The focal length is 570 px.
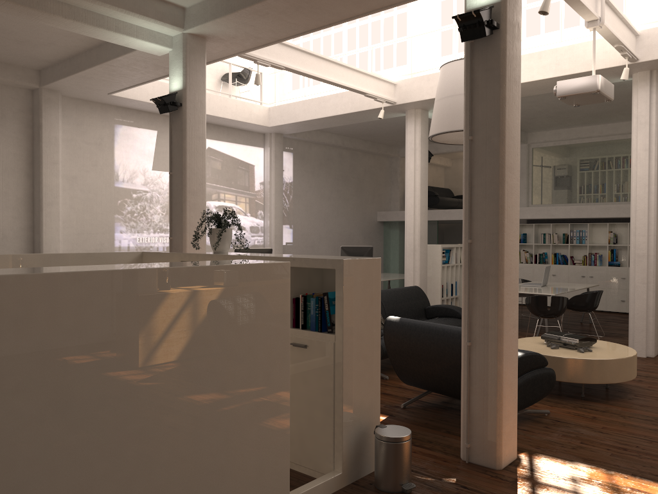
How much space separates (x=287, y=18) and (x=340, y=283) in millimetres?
4442

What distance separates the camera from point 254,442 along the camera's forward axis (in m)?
4.01

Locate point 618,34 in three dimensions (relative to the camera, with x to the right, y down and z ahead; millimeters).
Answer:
(4355, -3195, 8573)

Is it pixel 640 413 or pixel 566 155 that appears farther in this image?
pixel 566 155

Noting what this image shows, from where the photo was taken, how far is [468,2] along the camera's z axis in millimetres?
5263

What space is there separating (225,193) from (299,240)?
3.16 m

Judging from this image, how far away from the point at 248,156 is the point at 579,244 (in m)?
9.77

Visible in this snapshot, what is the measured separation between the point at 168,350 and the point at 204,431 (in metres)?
0.62

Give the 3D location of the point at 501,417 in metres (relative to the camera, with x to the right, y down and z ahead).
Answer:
(1.55, 1.54, 5.14)

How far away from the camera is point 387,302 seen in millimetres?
10172

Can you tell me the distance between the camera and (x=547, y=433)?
610 cm

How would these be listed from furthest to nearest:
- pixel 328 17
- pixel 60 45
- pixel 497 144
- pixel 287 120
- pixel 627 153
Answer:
pixel 627 153 → pixel 287 120 → pixel 60 45 → pixel 328 17 → pixel 497 144

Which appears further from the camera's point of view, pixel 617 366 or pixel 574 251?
pixel 574 251

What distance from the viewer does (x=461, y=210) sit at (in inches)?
720

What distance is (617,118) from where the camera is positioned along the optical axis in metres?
15.5

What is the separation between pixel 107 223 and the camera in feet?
41.7

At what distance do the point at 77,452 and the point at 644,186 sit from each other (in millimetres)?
9962

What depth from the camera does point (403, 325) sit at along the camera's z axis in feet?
21.9

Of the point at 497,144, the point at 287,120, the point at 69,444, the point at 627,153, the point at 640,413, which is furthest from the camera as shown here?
the point at 627,153

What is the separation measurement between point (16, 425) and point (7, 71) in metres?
10.1

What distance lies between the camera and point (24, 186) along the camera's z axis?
447 inches

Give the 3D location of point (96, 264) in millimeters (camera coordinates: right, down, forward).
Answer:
(-2560, 188, 6281)

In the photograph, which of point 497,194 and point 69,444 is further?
point 497,194
